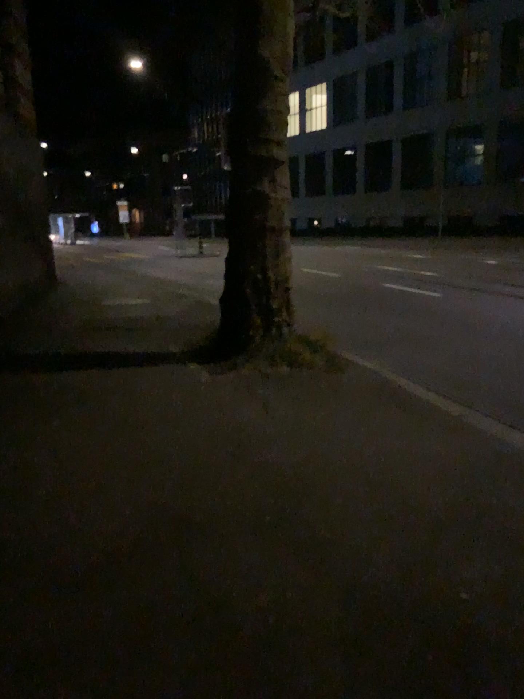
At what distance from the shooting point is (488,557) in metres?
2.73

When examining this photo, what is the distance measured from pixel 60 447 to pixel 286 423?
5.46ft

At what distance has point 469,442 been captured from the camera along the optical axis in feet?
13.9

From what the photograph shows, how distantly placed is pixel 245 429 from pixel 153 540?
164 cm

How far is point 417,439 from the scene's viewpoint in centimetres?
426

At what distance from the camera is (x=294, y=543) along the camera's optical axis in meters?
2.84

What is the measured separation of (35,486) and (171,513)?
90cm

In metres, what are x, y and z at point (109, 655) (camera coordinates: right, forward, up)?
(-0.54, 2.07, -1.11)

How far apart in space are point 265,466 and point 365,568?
1.21m

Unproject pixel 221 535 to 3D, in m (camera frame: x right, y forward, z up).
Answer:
(-0.20, 2.90, -0.96)

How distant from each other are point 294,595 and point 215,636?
0.40 meters

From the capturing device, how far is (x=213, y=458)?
384 cm

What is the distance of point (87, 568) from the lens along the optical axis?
2.60m

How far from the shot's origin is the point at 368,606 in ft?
7.75

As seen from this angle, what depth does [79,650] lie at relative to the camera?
2.10 meters

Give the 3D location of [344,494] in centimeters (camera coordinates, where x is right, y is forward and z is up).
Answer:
(48, 337, -88)

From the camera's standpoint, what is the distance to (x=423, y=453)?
13.1ft
